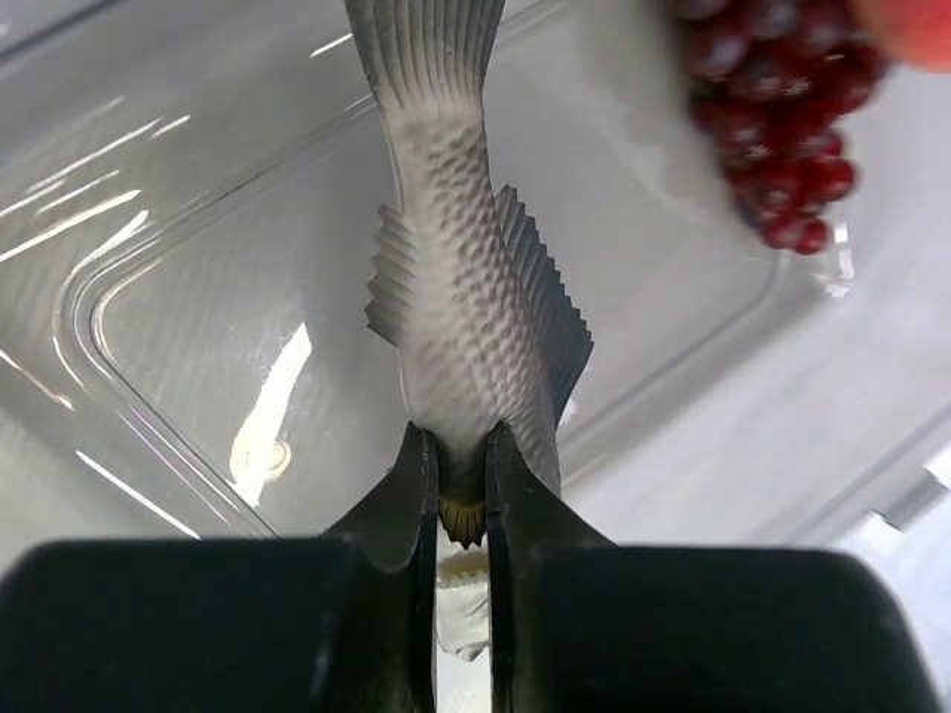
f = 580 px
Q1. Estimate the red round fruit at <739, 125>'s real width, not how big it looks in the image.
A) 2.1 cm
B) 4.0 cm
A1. A)

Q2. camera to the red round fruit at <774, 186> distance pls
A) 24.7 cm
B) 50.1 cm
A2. A)

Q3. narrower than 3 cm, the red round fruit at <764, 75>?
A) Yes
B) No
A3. A)

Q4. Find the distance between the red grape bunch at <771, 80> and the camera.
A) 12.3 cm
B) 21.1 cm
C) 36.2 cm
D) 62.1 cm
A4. B)

